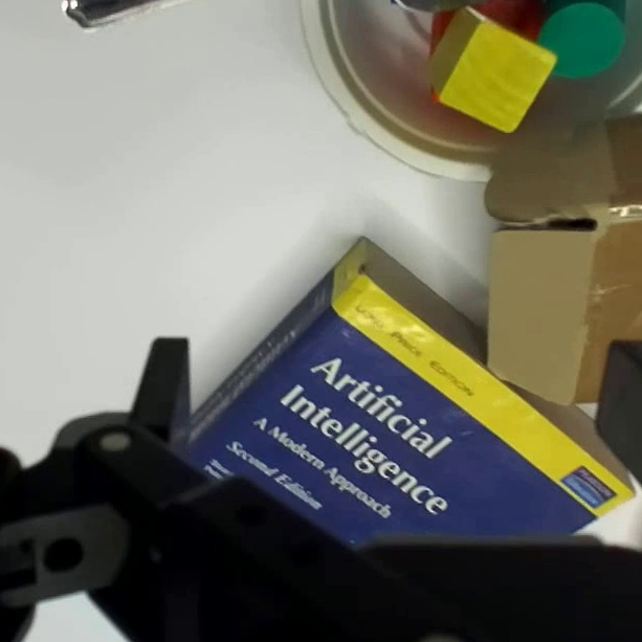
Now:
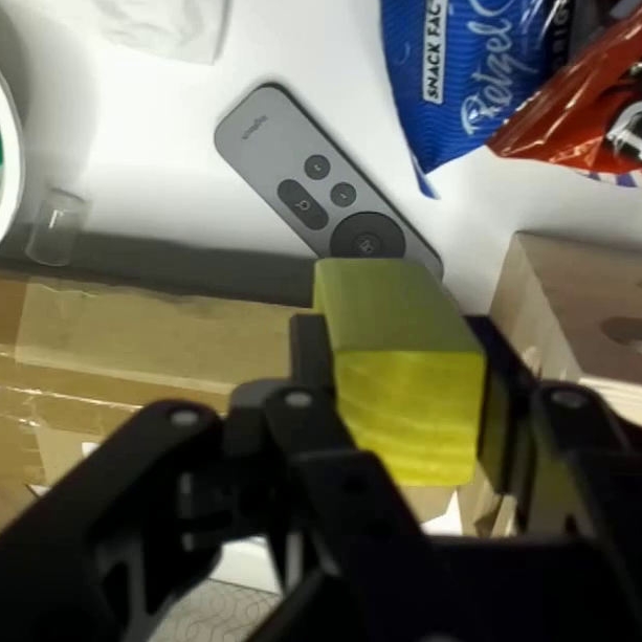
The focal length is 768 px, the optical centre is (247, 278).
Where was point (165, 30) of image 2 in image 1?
out of view
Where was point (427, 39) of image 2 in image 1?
out of view
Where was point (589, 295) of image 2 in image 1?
out of view
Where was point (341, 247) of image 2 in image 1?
out of view
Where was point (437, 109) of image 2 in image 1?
out of view
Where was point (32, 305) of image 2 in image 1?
out of view
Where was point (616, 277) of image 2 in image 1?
out of view
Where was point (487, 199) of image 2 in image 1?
out of view
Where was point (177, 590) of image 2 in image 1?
on the gripper
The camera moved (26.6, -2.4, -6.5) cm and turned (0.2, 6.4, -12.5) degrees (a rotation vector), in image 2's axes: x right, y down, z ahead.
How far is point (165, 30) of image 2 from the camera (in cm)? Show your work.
Same point in image 1: out of view, so can't triangulate
Depth by eye ≈ 36.1 cm
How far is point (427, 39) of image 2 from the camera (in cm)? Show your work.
Same point in image 1: out of view, so can't triangulate
Depth by eye ≈ 28.8 cm
